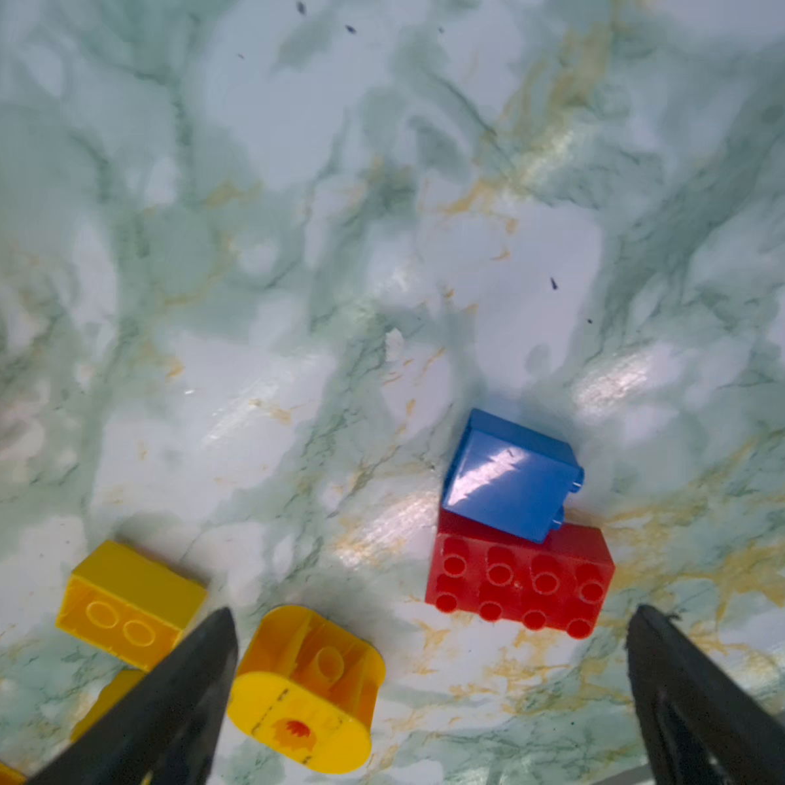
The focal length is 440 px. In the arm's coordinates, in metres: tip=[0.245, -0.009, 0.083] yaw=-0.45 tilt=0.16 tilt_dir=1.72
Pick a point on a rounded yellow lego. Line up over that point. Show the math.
Rounded yellow lego: at (310, 677)
Spot straight below the gripper: (440, 458)
Gap right in the image: about -0.049 m
Gap up in the image: about -0.082 m
Image right, in the arm's axes = (cos(yaw), sin(yaw)) = (cos(-0.45), sin(-0.45)) = (0.900, -0.435)
Image up, in the arm's axes = (-sin(yaw), cos(yaw)) = (0.435, 0.900)
Move = gap right * image right + gap up * image up = -0.049 * (0.900, -0.435) + (-0.082) * (0.435, 0.900) = (-0.080, -0.052) m
Target = tip + move = (0.245, -0.009) + (-0.080, -0.052) = (0.165, -0.061) m
Length of the move = sqrt((-0.080)^2 + (-0.052)^2) = 0.095 m
Already lined up (within 0.02 m)? 0.095 >= 0.02, so no
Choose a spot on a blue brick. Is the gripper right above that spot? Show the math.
Blue brick: at (515, 472)
Spot straight below the gripper: (440, 458)
Gap right in the image: about 0.026 m
Gap up in the image: about 0.005 m (measured parallel to the ground, though from here the point appears below the landing spot)
Image right, in the arm's axes = (cos(yaw), sin(yaw)) = (cos(-0.45), sin(-0.45)) = (0.900, -0.435)
Image up, in the arm's axes = (-sin(yaw), cos(yaw)) = (0.435, 0.900)
Move = gap right * image right + gap up * image up = 0.026 * (0.900, -0.435) + 0.005 * (0.435, 0.900) = (0.026, -0.007) m
Target = tip + move = (0.245, -0.009) + (0.026, -0.007) = (0.271, -0.016) m
Length of the move = sqrt(0.026^2 + (-0.007)^2) = 0.027 m
Lined up (within 0.02 m)? 0.027 >= 0.02, so no
